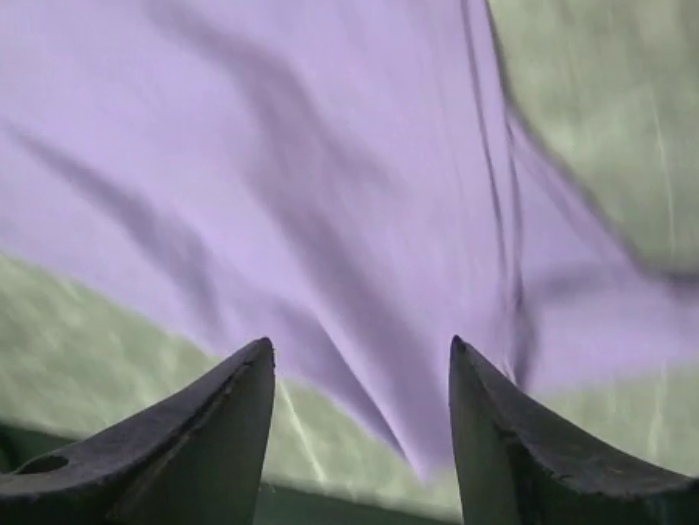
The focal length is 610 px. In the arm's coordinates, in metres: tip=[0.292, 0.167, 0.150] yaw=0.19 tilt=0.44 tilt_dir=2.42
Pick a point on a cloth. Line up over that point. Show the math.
Cloth: at (235, 120)
Spot straight below the gripper: (460, 163)
Gap right in the picture: about -0.106 m
Gap up in the picture: about 0.012 m
Picture right, in the arm's axes = (cos(yaw), sin(yaw)) = (cos(0.19), sin(0.19)) = (0.982, 0.189)
Picture up, in the arm's axes = (-sin(yaw), cos(yaw)) = (-0.189, 0.982)
Move = gap right * picture right + gap up * picture up = -0.106 * (0.982, 0.189) + 0.012 * (-0.189, 0.982) = (-0.106, -0.008) m
Target = tip + move = (0.292, 0.167) + (-0.106, -0.008) = (0.186, 0.159) m
Distance to move = sqrt((-0.106)^2 + (-0.008)^2) = 0.106 m
Lined up before moving (within 0.02 m)? 0.106 >= 0.02, so no
